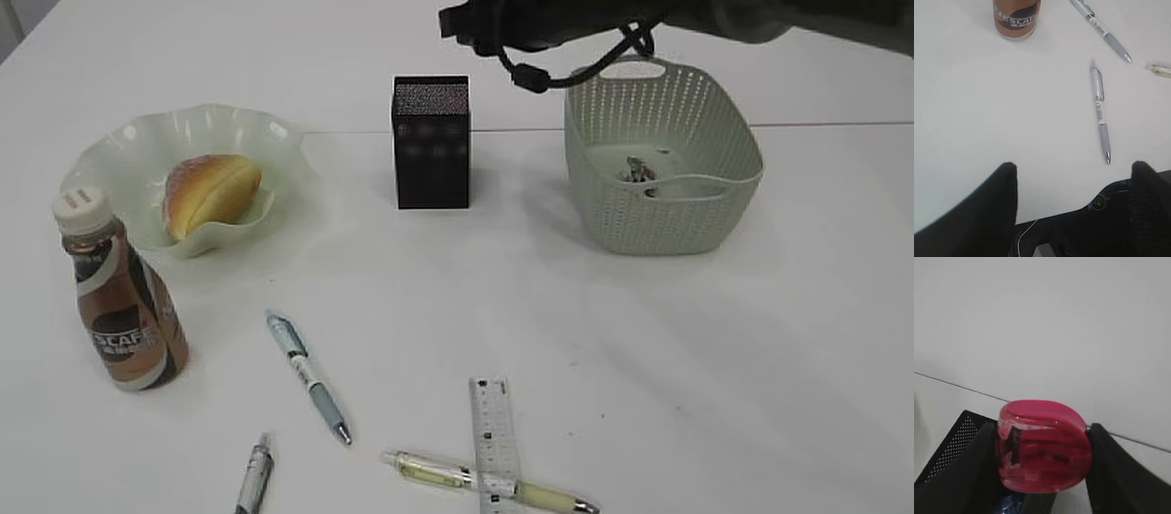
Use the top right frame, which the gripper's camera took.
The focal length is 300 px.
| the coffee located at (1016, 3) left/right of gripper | left |
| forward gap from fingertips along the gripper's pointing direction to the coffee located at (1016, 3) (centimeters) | 24.8 |
